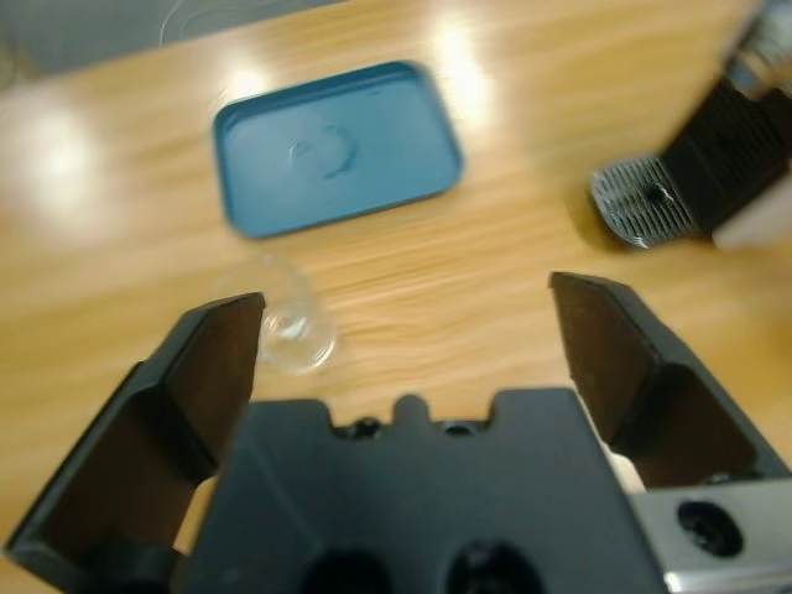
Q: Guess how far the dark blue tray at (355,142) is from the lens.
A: I'd say 37.9 cm.
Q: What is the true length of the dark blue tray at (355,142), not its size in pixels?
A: 23.8 cm end to end.
